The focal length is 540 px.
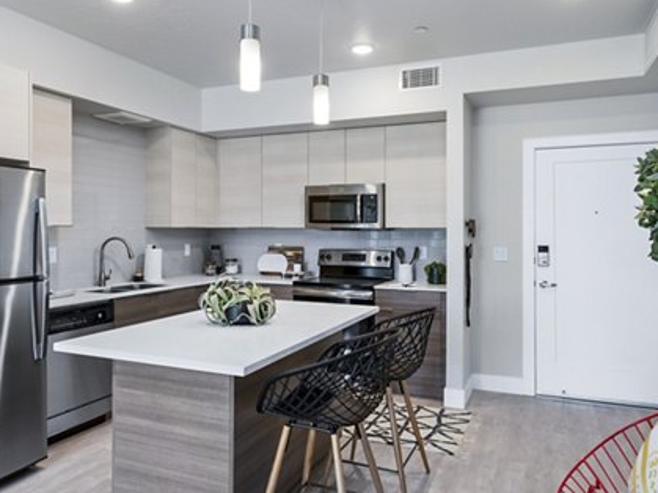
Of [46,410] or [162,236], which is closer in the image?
[46,410]

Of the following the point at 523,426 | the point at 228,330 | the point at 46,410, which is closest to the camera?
the point at 228,330

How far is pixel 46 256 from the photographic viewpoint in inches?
116

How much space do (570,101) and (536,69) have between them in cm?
57

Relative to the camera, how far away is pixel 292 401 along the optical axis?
6.47 ft

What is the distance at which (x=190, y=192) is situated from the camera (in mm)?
4897

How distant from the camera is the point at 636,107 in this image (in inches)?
156

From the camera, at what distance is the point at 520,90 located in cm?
387

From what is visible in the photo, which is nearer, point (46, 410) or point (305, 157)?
point (46, 410)

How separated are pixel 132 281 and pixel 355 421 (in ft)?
10.3

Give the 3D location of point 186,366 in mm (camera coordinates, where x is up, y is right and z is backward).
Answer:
(-416, -494, -1862)

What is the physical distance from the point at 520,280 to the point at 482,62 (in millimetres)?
1712

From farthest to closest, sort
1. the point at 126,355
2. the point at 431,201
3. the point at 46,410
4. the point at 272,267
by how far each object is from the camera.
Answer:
the point at 272,267 → the point at 431,201 → the point at 46,410 → the point at 126,355

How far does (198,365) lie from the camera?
183 centimetres

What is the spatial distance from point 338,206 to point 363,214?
0.81ft

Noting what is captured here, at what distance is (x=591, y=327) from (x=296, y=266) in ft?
8.65

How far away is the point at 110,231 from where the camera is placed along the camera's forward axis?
4.45 m

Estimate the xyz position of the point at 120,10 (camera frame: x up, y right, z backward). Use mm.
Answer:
(1398, -1235, -3229)

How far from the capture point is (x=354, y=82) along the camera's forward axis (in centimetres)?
434

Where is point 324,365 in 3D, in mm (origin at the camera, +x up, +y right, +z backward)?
(-408, -16, -1844)

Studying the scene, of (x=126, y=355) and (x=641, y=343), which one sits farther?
(x=641, y=343)

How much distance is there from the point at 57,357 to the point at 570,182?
382 centimetres

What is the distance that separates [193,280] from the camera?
4785 millimetres
